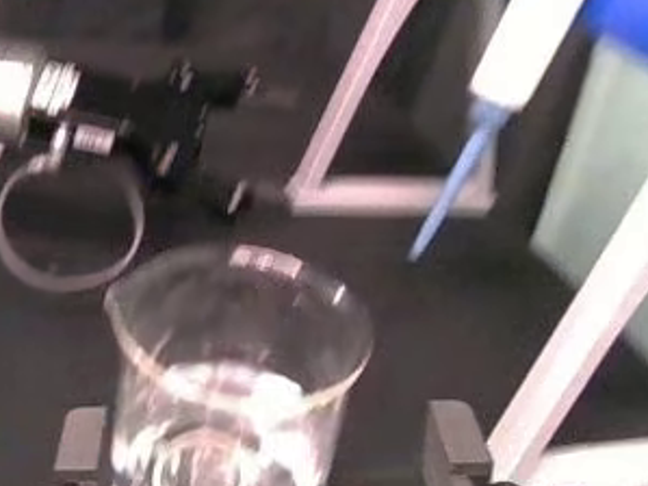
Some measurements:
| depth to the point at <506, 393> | 20.4 inches |
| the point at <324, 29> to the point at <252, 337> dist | 26.3 inches |
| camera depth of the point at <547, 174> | 41.9 inches |
